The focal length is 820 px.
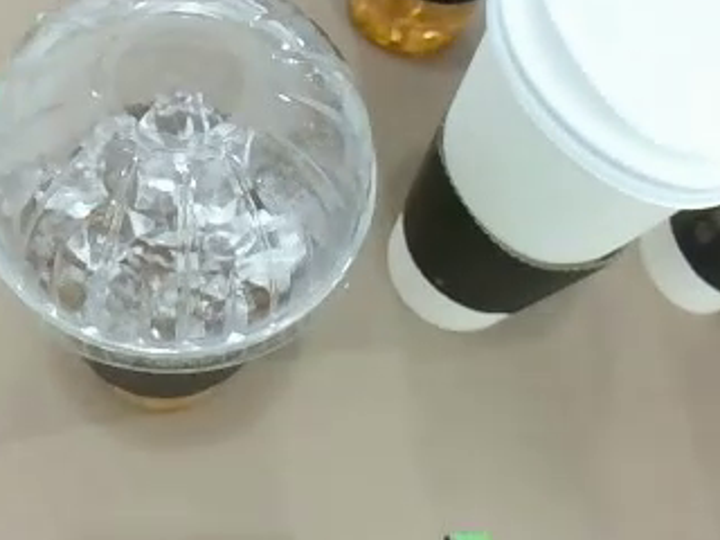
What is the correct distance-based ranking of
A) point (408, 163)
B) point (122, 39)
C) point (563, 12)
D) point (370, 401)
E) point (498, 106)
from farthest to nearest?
point (408, 163)
point (370, 401)
point (498, 106)
point (563, 12)
point (122, 39)

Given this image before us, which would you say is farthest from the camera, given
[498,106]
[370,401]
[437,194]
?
[370,401]

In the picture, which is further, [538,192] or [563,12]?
[538,192]

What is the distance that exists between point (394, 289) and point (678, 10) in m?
0.171

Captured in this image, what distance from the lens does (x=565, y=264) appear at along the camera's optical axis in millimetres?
252

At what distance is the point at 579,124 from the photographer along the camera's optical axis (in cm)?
18.7

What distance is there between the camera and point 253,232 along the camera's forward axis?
16.1 centimetres

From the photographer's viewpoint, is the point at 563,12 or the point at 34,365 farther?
the point at 34,365

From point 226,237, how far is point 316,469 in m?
0.165

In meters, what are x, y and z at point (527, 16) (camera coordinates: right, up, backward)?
(0.042, 0.063, -0.194)

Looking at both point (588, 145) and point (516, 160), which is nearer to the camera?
point (588, 145)

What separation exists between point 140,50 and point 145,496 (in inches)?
7.17

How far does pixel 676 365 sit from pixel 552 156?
0.197 m

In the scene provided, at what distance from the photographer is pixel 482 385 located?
33.0 centimetres

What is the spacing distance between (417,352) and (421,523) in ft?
0.226

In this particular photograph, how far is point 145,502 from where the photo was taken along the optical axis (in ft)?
0.923

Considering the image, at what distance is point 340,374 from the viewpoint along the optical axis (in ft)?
1.043

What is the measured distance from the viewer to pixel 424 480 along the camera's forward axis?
0.310 metres

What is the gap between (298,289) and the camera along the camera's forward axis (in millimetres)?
163

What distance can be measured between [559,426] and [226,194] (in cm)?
22.0

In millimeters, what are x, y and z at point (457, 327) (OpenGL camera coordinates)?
(40, -23, -332)

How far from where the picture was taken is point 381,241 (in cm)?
34.4

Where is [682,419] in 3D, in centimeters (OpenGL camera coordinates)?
(14.8, -6.6, -34.8)
